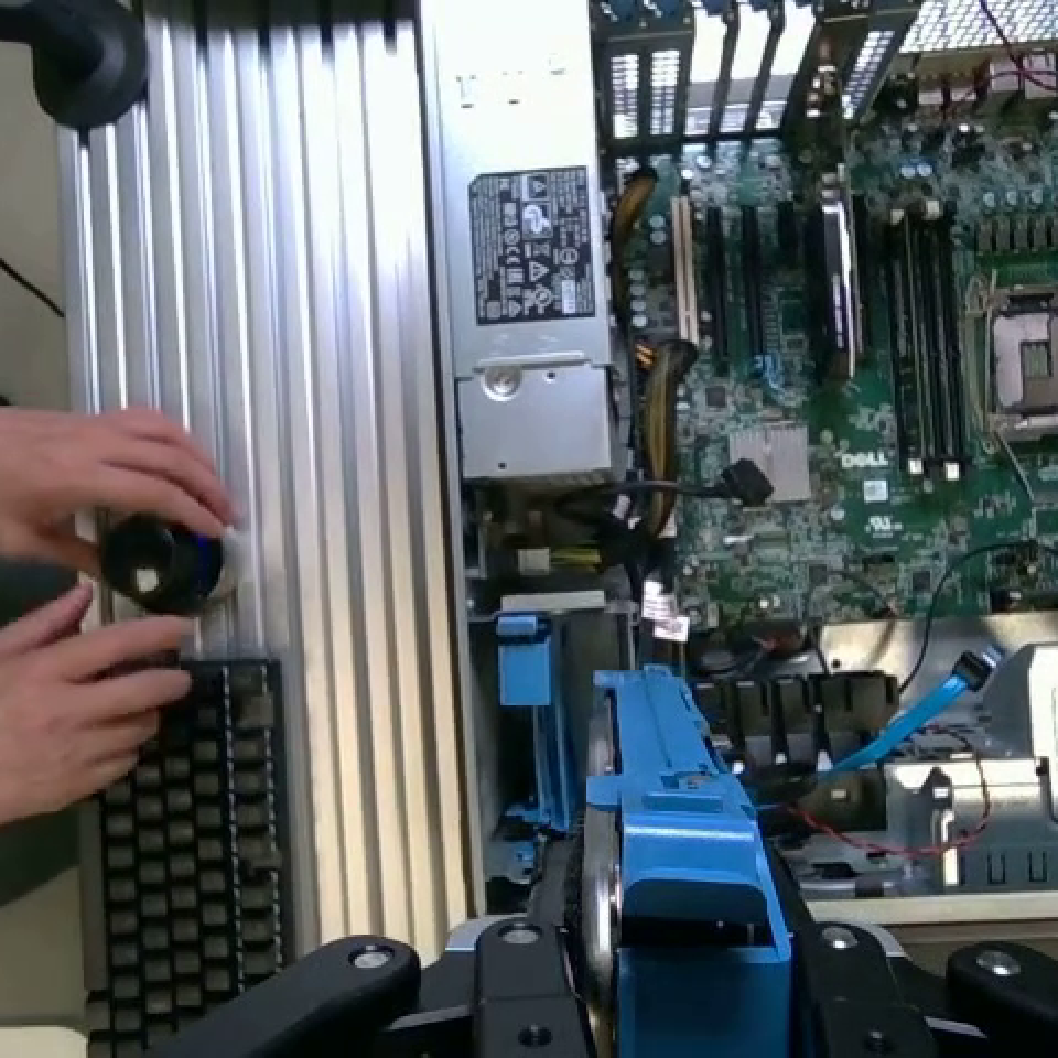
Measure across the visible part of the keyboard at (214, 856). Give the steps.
True span ≈ 11.0 cm
Endpoints: (99, 861), (284, 854)
Apparent span = √((284 - 99)² + (861 - 854)²) = 185 px
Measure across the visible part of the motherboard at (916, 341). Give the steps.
True span ≈ 30.5 cm
Endpoints: (896, 80), (938, 612)
Apparent span = √((938 - 896)² + (612 - 80)²) = 534 px
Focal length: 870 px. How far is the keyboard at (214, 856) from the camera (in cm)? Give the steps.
Distance = focal length × true span / apparent span = 870 × 11.0 / 185 = 51.7 cm
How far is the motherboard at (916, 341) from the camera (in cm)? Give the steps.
Distance = focal length × true span / apparent span = 870 × 30.5 / 534 = 49.7 cm
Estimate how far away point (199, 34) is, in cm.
55.4
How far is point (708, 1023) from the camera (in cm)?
9.8
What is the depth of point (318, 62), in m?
0.548
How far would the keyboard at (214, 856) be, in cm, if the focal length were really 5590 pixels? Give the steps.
Distance = focal length × true span / apparent span = 5590 × 11.0 / 185 = 332.4 cm
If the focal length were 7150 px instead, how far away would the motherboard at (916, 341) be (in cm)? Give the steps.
Distance = focal length × true span / apparent span = 7150 × 30.5 / 534 = 408.4 cm
